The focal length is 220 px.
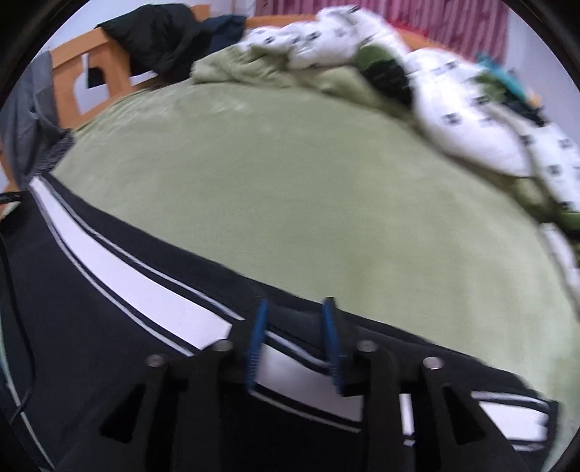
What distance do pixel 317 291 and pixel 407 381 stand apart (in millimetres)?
112

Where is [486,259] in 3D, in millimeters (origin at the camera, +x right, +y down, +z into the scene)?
(234, 15, 198)

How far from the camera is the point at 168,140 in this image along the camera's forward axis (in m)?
0.308

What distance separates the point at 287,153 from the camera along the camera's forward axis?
278mm

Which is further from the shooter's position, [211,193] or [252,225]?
[211,193]

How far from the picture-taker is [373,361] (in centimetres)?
7.0

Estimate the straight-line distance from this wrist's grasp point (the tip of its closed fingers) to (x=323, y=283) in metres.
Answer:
0.051

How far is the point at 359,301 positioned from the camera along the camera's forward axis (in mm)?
167

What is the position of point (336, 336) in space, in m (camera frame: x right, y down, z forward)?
(0.018, 0.039, 0.091)

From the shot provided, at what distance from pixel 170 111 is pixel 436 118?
0.581 meters

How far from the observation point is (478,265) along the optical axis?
0.629 feet

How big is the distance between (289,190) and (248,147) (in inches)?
4.35

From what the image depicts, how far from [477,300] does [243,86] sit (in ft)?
2.286

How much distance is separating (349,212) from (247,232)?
0.341 feet

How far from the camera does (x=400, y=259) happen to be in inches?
7.57

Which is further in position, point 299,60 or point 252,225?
point 299,60

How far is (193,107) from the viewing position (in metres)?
0.408

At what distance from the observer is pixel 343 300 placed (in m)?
0.167

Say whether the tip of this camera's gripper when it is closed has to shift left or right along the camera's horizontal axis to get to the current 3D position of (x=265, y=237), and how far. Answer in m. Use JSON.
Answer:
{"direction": "left", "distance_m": 0.026}

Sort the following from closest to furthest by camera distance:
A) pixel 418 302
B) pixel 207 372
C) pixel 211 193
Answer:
pixel 207 372 → pixel 418 302 → pixel 211 193

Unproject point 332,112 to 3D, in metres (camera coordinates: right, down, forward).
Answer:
(0.076, -0.266, 0.382)

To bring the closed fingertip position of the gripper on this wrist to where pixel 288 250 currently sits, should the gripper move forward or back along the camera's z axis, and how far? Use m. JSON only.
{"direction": "forward", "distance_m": 0.061}

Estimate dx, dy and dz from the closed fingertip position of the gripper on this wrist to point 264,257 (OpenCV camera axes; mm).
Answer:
(-26, -28, 56)

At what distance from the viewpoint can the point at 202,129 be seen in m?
0.325

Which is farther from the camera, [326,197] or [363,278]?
[326,197]

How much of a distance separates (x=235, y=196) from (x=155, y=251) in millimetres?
100

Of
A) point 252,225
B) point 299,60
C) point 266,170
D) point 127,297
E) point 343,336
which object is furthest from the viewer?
point 299,60
